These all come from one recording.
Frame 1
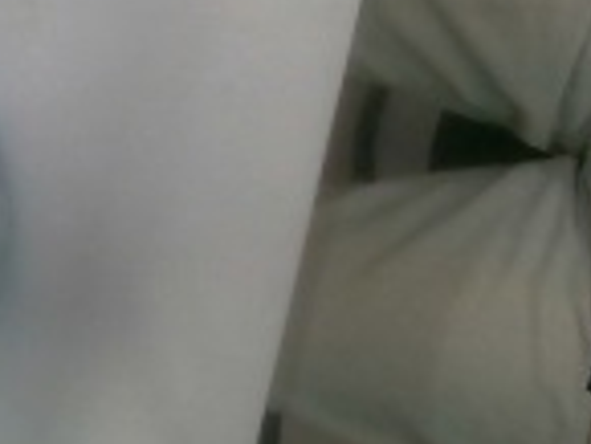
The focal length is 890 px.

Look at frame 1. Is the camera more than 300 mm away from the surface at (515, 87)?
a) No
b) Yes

b

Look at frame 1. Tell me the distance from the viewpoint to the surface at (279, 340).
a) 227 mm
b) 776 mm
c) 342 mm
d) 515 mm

c

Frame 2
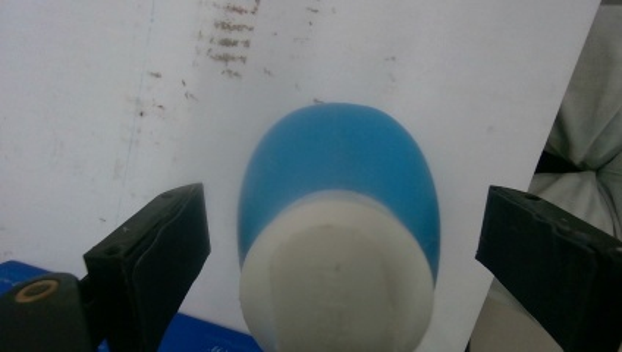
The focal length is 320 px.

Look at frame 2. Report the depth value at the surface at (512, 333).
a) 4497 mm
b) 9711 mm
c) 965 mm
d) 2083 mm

c

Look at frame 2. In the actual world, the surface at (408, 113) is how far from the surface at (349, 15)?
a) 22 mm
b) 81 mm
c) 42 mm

b

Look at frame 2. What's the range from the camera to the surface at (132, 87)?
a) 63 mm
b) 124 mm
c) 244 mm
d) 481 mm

c

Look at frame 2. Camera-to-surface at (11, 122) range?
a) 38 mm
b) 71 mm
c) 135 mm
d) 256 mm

d

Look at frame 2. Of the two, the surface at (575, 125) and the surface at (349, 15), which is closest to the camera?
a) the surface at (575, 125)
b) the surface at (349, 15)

b

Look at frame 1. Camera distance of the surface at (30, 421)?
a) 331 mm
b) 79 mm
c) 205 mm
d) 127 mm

a

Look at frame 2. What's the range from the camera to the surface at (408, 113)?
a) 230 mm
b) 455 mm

a

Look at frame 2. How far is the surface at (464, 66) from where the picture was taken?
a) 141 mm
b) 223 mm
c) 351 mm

b

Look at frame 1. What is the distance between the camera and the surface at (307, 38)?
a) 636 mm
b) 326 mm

b

